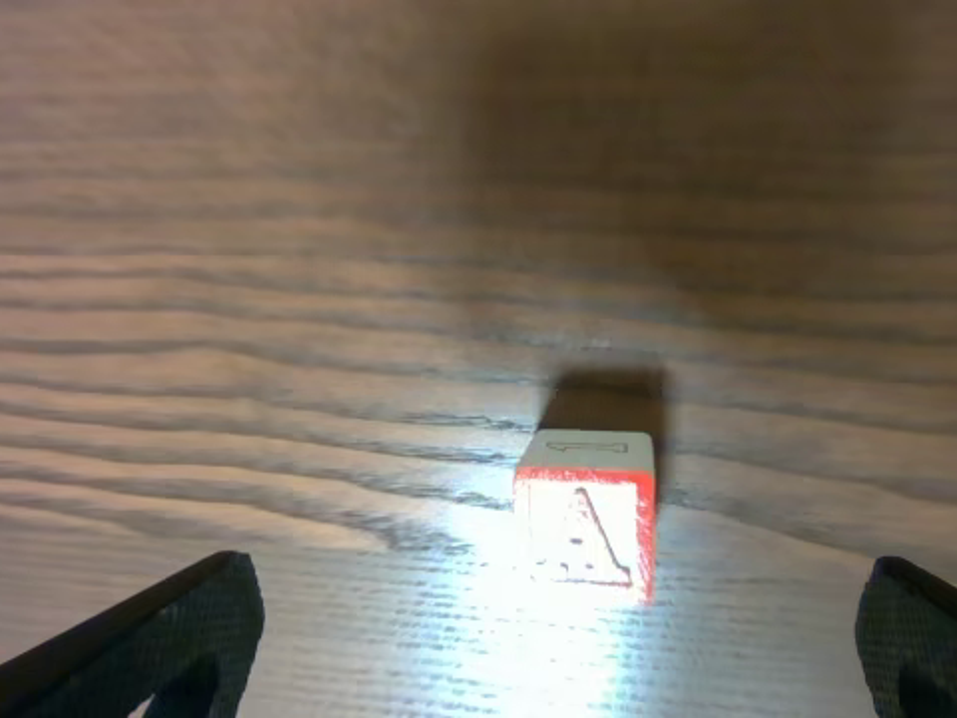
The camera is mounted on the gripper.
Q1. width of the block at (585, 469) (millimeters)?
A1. Approx. 28 mm

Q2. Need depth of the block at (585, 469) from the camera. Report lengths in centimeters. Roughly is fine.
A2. Approx. 13 cm

